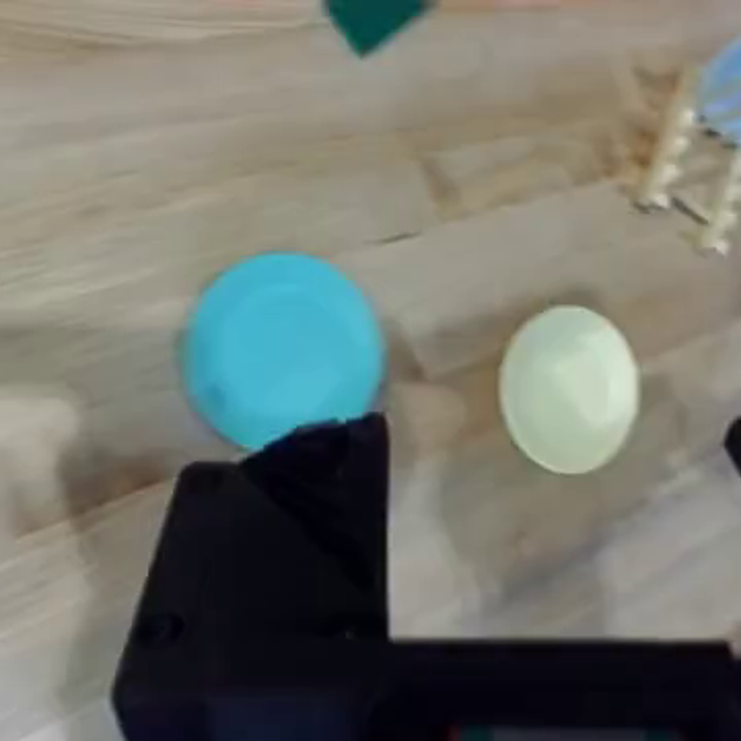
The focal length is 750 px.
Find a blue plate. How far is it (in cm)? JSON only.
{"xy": [283, 348], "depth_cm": 42.6}
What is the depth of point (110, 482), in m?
0.385
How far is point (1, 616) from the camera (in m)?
0.360
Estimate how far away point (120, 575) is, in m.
0.384
